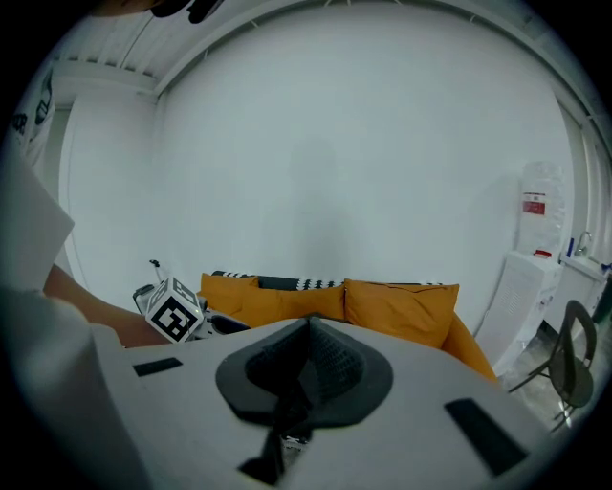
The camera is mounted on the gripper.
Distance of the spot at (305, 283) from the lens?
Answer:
Relative to the camera, the spot at (305, 283) sits at a depth of 33.3 inches.
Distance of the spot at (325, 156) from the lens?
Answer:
Relative to the camera, the spot at (325, 156) sits at a depth of 26.7 inches.
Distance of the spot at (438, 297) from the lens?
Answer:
Relative to the camera, the spot at (438, 297) sits at a depth of 19.7 inches.
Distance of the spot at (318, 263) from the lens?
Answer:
Relative to the camera, the spot at (318, 263) sits at a depth of 32.8 inches.
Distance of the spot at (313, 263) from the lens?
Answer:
Relative to the camera, the spot at (313, 263) sits at a depth of 33.2 inches.
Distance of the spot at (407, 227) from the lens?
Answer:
Relative to the camera, the spot at (407, 227) sits at a depth of 25.5 inches.
